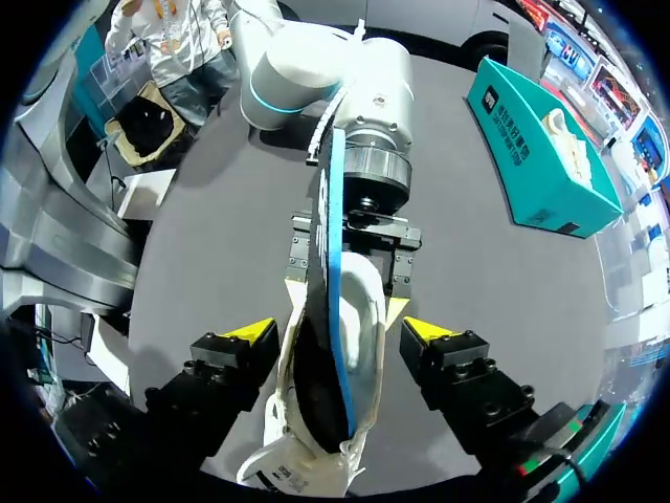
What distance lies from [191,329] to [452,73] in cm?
88.5

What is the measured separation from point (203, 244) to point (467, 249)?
0.370 metres

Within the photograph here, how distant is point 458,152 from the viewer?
0.338 meters

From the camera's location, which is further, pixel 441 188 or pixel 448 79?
pixel 448 79

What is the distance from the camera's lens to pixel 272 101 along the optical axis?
233mm

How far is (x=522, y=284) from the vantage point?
24.6 centimetres

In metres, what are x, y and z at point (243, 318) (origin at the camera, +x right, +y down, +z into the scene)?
(-0.117, 0.093, 0.240)

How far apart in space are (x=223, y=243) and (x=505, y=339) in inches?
16.17

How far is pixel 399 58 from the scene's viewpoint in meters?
0.216

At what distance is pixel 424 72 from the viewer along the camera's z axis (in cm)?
46.5

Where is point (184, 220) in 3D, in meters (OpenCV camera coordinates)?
(-0.248, -0.033, 0.291)

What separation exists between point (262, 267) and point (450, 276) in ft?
0.782

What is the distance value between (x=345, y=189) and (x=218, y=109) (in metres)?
0.468

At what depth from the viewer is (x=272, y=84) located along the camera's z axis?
8.06 inches

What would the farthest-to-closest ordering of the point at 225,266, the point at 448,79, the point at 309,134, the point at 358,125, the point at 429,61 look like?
the point at 429,61, the point at 448,79, the point at 309,134, the point at 225,266, the point at 358,125

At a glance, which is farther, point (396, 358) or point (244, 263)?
point (244, 263)

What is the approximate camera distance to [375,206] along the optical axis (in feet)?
0.564

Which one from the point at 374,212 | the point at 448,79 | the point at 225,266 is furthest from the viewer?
the point at 448,79

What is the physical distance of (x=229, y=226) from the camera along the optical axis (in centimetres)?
28.5

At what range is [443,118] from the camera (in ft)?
1.232

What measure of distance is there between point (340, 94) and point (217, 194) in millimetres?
234

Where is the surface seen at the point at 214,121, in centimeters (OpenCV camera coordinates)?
(-28.0, -26.8, 38.4)

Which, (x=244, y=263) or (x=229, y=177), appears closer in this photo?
(x=244, y=263)
